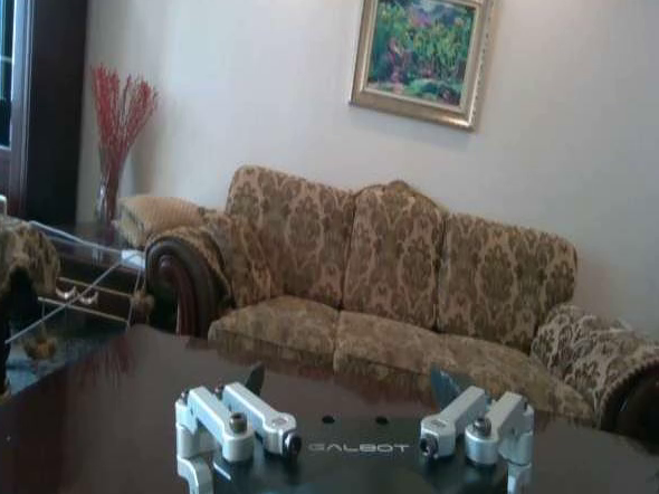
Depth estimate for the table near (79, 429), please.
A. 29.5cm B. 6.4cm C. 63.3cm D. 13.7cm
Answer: C
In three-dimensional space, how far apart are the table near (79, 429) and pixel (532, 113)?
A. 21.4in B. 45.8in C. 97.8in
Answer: C
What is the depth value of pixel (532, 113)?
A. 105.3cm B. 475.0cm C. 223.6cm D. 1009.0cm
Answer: C
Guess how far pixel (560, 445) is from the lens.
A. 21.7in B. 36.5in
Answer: B
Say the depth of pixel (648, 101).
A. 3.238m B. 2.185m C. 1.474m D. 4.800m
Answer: B
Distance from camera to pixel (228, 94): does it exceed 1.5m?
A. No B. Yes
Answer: B
